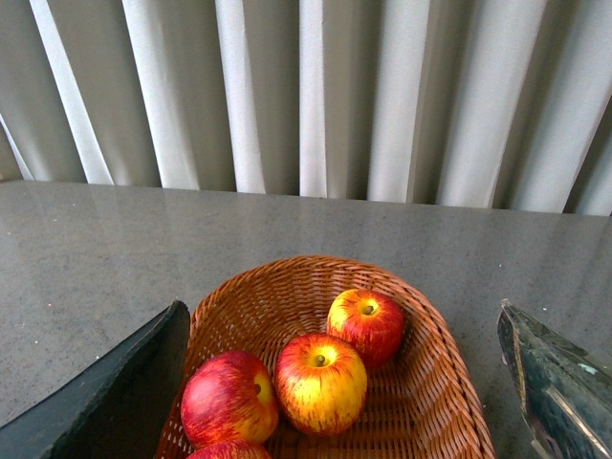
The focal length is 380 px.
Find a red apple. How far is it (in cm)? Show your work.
Pixel: (228, 404)
Opposite edges: (181, 402), (275, 394)
Size in pixels = sqrt((275 - 181)**2 + (402 - 394)**2) = 94 px
Actual size ~ 6.6 cm
Depth = focal length * actual size / size in pixels = 380 * 6.6 / 94 = 26.7 cm
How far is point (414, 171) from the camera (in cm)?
66.5
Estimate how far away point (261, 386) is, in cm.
27.8
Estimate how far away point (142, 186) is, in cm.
76.7
